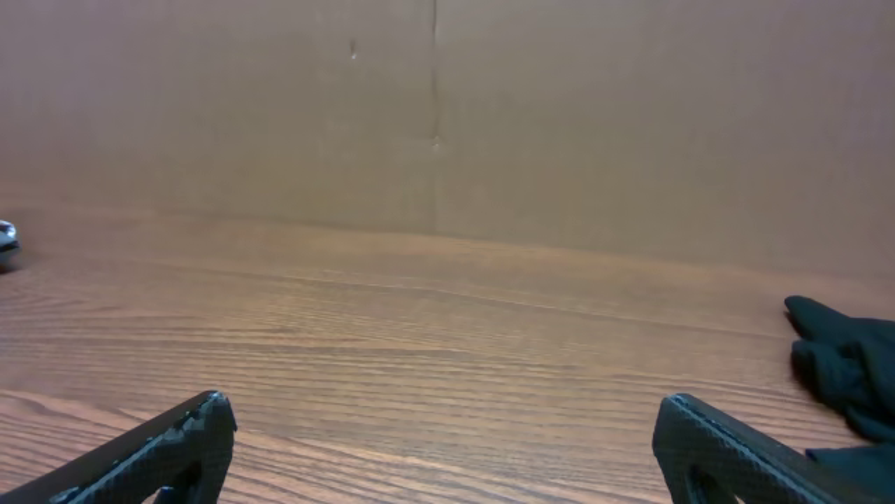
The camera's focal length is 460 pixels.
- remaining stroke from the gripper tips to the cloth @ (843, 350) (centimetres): 22.2
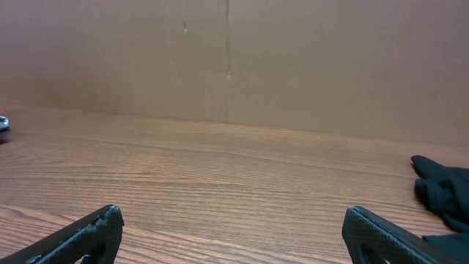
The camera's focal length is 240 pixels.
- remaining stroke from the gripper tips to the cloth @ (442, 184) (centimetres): 22.1
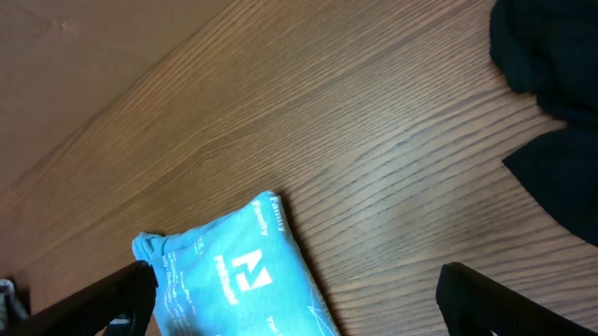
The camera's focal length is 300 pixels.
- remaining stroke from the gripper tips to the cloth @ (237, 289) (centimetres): 17.6
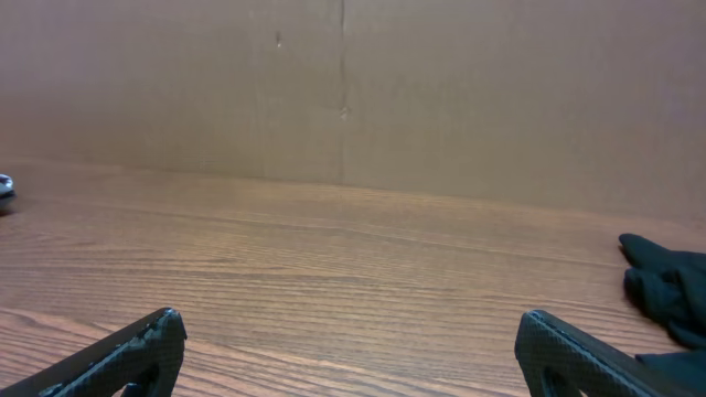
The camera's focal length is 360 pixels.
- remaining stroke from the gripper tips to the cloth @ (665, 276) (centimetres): 22.3
